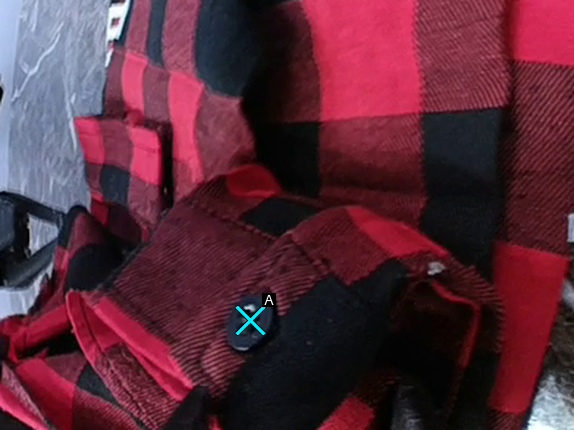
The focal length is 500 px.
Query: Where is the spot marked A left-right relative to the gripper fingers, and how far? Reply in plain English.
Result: In the left-right direction, the spot marked A is displaced from the claw by 1.0 cm to the left.
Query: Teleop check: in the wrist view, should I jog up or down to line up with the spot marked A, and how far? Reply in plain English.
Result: Looking through the wrist camera, the vertical separation between the gripper's forward line and the spot marked A is 1.5 cm up.
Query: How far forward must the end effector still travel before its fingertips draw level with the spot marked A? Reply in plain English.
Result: To be level with the spot marked A, the gripper must still advance 1.0 cm.
